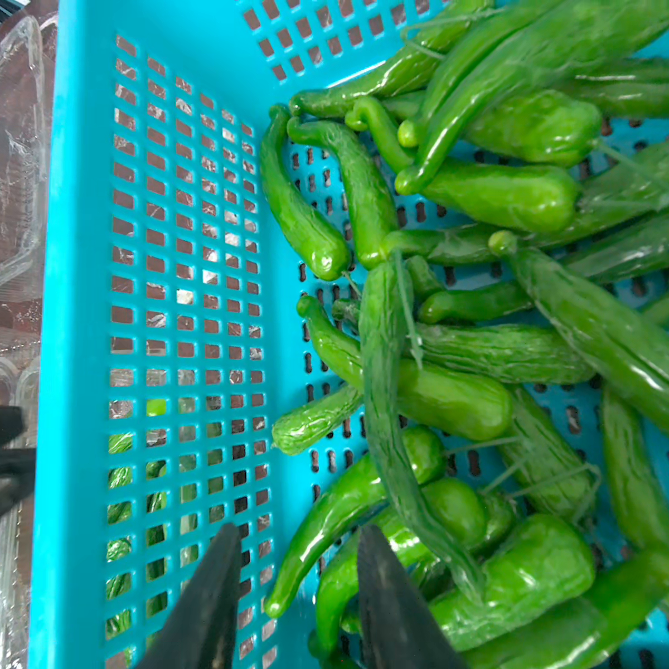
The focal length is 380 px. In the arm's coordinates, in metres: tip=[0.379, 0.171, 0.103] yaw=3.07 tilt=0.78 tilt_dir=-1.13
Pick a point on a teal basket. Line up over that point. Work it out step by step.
Teal basket: pixel (177, 277)
Where the gripper would land: (368, 493)
Offset right in the image ≈ -0.069 m
Offset up in the image ≈ 0.083 m
Image right, in the arm's axes = (cos(yaw), sin(yaw)) = (cos(3.07), sin(3.07)) = (-0.997, 0.072)
Image up, in the arm's axes = (-sin(yaw), cos(yaw)) = (-0.072, -0.997)
Move = offset right × image right + offset up × image up = -0.069 × (-0.997, 0.072) + 0.083 × (-0.072, -0.997) = (0.063, -0.088) m
New position = tip + move = (0.379, 0.171) + (0.063, -0.088) = (0.442, 0.083) m
Distance to move = √(0.063² + (-0.088)²) = 0.108 m
Lined up already (within 0.02 m)? 0.108 ≥ 0.02, so no
